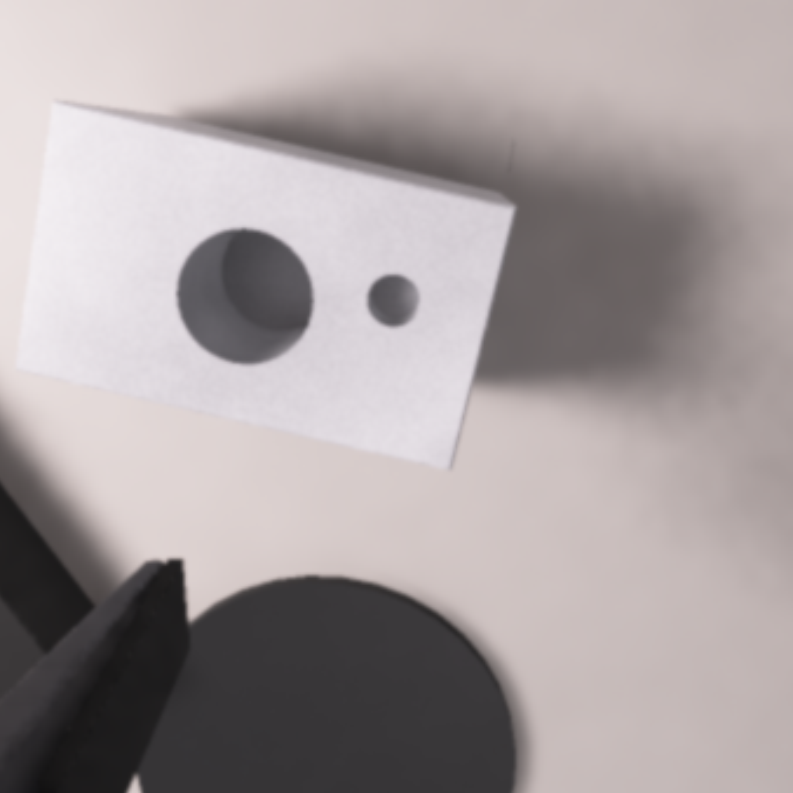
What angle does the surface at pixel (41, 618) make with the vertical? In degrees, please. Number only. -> 0
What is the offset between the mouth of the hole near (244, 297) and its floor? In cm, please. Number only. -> 3.0
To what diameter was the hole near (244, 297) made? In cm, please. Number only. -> 2.4
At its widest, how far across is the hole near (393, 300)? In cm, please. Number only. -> 0.9
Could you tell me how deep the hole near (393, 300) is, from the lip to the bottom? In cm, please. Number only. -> 0.8
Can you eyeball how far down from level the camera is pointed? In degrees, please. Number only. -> 74
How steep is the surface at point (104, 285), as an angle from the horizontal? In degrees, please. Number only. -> 0
